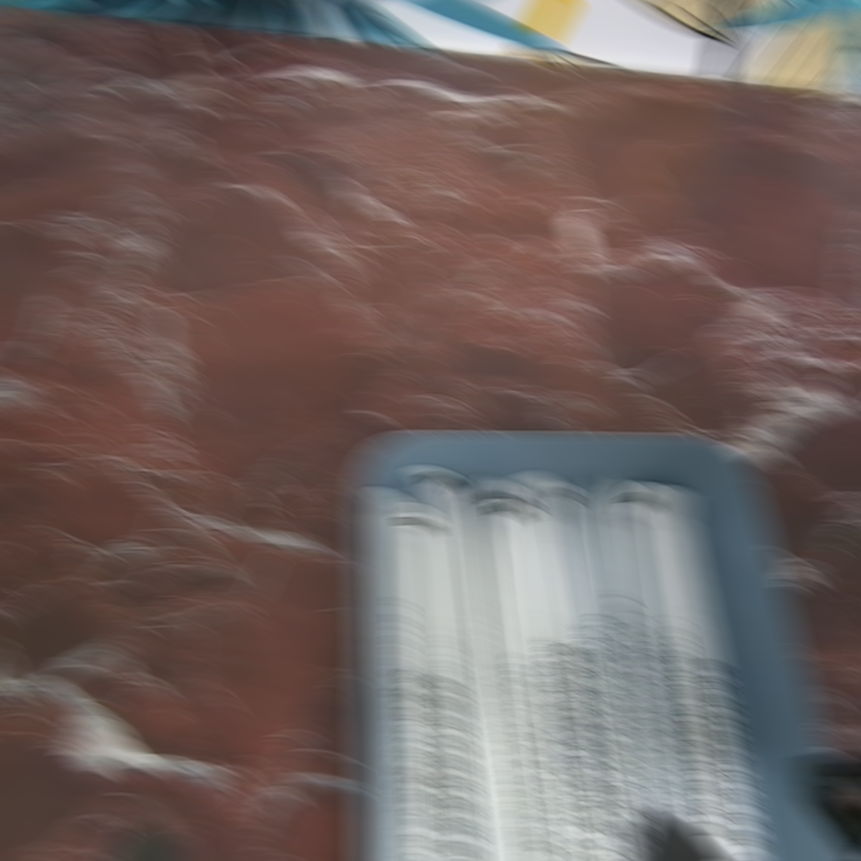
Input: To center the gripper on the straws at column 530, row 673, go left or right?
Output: right
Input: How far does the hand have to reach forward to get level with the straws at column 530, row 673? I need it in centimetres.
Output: 15 centimetres
